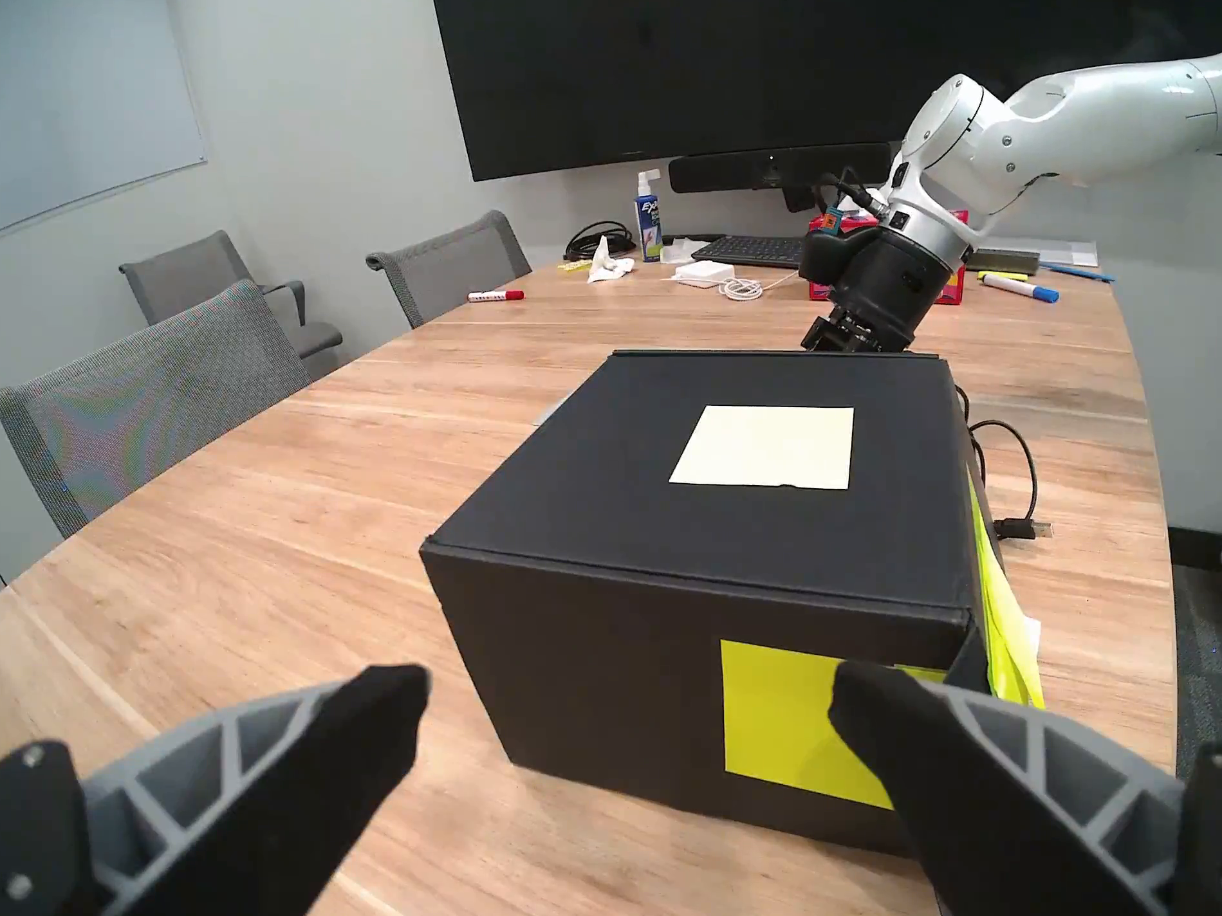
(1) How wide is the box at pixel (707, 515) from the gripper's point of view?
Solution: Approximately 20.8 centimeters.
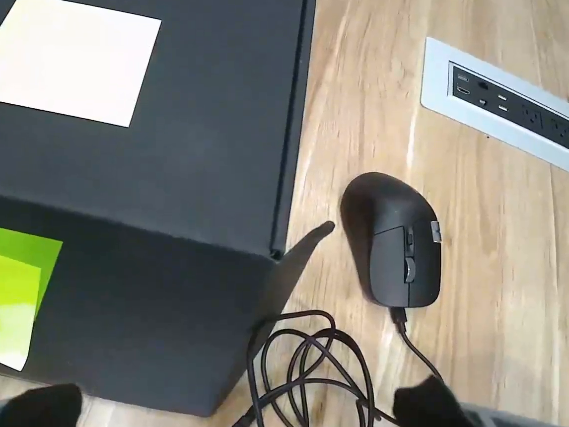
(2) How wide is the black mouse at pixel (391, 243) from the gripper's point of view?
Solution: Approximately 7.0 centimeters.
